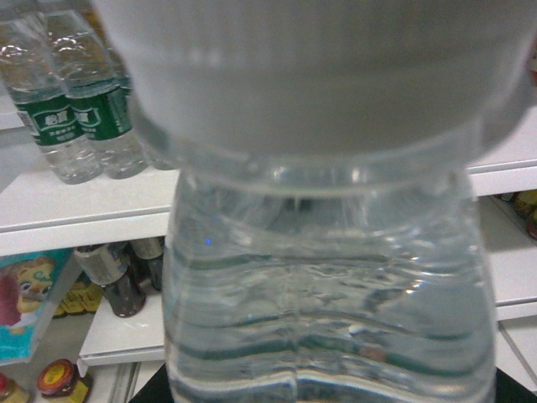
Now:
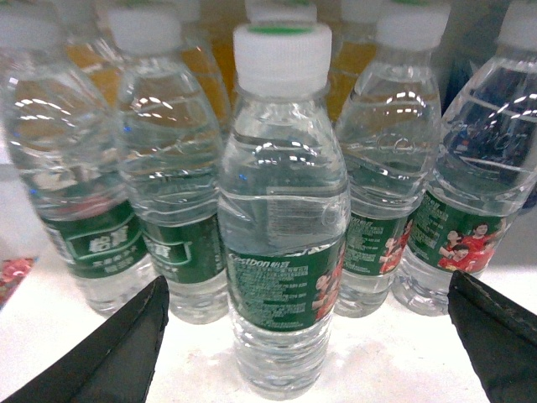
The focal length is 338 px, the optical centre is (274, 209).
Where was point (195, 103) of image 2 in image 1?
[83, 29]
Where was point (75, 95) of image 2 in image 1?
[23, 31]
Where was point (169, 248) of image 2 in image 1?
[87, 113]
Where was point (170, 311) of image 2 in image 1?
[105, 175]
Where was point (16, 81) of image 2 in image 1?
out of view
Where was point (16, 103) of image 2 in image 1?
out of view
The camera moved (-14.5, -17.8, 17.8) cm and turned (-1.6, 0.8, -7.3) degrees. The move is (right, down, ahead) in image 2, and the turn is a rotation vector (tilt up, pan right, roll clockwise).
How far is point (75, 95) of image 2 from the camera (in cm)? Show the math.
Same point in image 1: (23, 31)
Lens distortion: small
With the camera's turn undone = (23, 31) rotated by (1.6, -0.8, 7.3) degrees = (37, -15)
Disparity in y = -15 − 95 = -110 px
Pixels from centre = -15 − 209 = -224 px
Depth = (focal length × move down − pixels from centre × move ahead) ÷ disparity = (338 × (-17.8) − (-224) × 17.8) ÷ (-110) = (-6016.4 − (-3987.2)) ÷ (-110) = -2029.2 ÷ (-110) = 18.4 cm
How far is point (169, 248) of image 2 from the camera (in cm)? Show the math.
Same point in image 1: (87, 113)
Lens distortion: small
With the camera's turn undone = (87, 113) rotated by (1.6, -0.8, 7.3) degrees = (94, 78)
Disparity in y = 78 − 248 = -170 px
Pixels from centre = 78 − 209 = -131 px
Depth = (focal length × move down − pixels from centre × move ahead) ÷ disparity = (338 × (-17.8) − (-131) × 17.8) ÷ (-170) = (-6016.4 − (-2331.8)) ÷ (-170) = -3684.6 ÷ (-170) = 21.7 cm
